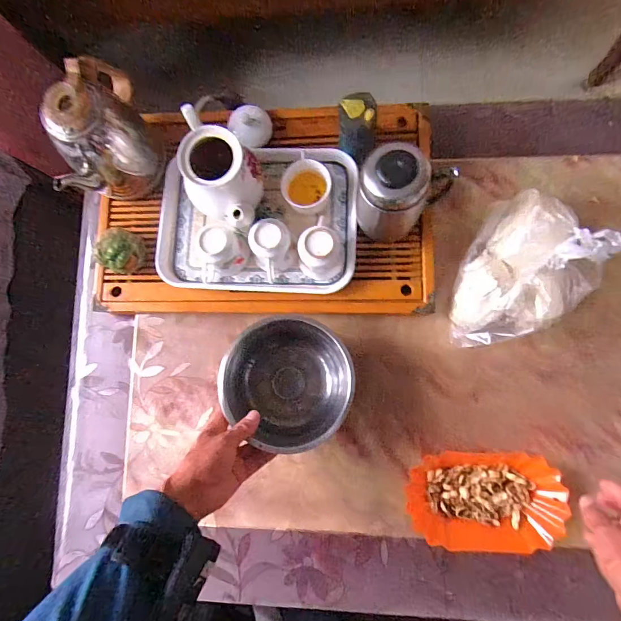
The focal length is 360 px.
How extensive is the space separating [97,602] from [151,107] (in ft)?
4.762

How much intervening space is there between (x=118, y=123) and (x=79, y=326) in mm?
356

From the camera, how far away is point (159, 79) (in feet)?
4.162

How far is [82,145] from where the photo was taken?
0.515m

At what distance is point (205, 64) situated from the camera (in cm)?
132.2

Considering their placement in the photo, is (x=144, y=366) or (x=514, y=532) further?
(x=144, y=366)

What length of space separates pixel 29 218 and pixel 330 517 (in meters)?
0.995

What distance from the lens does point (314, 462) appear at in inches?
22.97

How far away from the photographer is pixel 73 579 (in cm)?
31.9

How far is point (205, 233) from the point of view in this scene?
1.706 ft

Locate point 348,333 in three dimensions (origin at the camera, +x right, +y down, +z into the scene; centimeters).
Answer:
(6.3, 3.8, 60.4)

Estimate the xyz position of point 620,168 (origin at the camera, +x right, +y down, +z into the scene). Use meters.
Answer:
(0.496, -0.227, 0.582)

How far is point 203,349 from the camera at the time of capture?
2.060 feet

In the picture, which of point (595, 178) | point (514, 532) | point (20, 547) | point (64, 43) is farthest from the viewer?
point (64, 43)

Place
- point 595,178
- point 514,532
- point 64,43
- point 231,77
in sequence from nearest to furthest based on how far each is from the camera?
point 514,532
point 595,178
point 64,43
point 231,77

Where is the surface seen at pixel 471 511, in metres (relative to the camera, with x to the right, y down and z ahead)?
(0.236, 0.295, 0.533)

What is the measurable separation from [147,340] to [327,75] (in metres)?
1.271

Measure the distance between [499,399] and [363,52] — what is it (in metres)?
1.346

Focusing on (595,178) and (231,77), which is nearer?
(595,178)

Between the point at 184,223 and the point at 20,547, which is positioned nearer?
the point at 184,223

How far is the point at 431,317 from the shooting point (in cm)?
60.0

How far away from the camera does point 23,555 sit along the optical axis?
0.897 metres

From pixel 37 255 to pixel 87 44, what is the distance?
2.085ft
